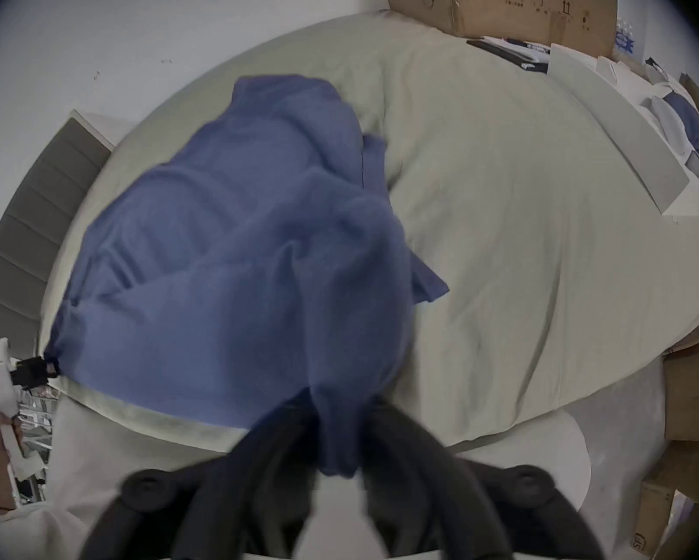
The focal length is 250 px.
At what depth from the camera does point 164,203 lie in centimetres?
23.9

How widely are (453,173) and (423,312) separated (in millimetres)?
113

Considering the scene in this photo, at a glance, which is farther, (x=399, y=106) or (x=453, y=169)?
(x=399, y=106)

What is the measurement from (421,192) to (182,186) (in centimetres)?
26.7

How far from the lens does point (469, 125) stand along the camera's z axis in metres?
0.188

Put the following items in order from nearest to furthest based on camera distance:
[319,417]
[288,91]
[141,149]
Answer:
[319,417], [288,91], [141,149]

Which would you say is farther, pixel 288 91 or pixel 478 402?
pixel 288 91

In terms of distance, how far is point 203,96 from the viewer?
1.454 ft

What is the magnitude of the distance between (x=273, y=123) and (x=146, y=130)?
751mm

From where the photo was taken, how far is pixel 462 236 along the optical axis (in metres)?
0.149

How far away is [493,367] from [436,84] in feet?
1.003

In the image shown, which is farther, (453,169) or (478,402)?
(453,169)

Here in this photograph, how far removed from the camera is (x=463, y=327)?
0.421ft

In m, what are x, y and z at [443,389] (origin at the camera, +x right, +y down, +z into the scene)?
(0.051, 0.058, 0.118)

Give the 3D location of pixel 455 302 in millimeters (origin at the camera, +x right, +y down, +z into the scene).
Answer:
(62, 13, 135)

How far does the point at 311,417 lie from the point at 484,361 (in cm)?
9.7

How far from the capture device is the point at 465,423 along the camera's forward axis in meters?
0.109

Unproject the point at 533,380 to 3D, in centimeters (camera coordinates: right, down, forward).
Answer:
(10.5, 5.5, 10.6)

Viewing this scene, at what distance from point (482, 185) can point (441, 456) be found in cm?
17.6

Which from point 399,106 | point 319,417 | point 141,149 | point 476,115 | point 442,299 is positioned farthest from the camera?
point 141,149

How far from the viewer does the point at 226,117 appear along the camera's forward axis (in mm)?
266

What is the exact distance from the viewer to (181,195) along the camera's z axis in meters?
0.234

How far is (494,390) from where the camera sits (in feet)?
0.364
